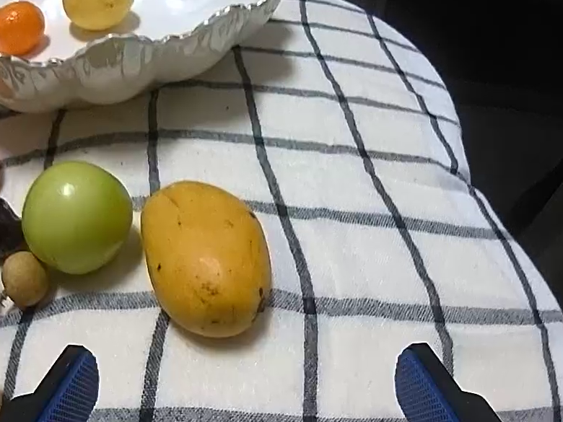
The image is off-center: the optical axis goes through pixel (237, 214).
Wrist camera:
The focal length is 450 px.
position of the mango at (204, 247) wrt camera, x right, y down, z forward, units m? (-0.015, 0.007, 0.164)
Estimate the camera-relative 3D coordinates of the green apple. Units: m. Axes: x right, y down, z forward. (-0.066, -0.008, 0.166)
